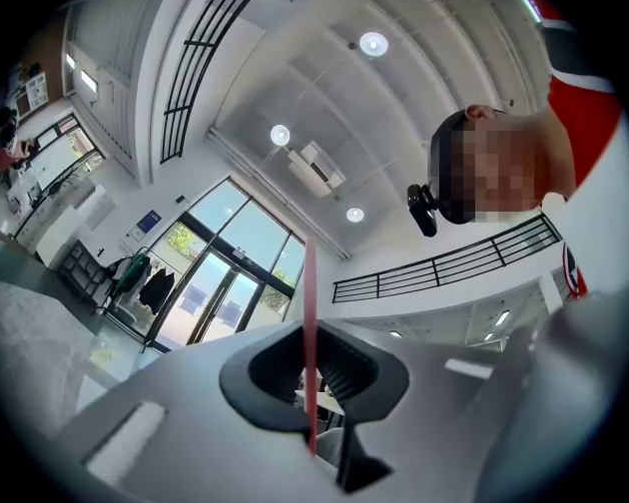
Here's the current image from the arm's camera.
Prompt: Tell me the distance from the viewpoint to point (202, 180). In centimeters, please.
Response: Around 290.2 centimeters.

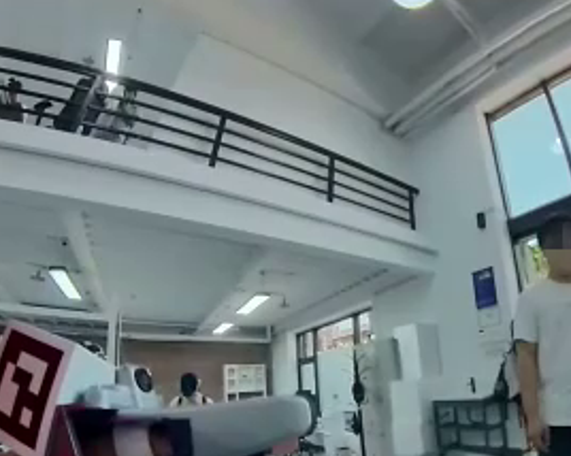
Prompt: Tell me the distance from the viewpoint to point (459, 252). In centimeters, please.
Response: Around 336.4 centimeters.

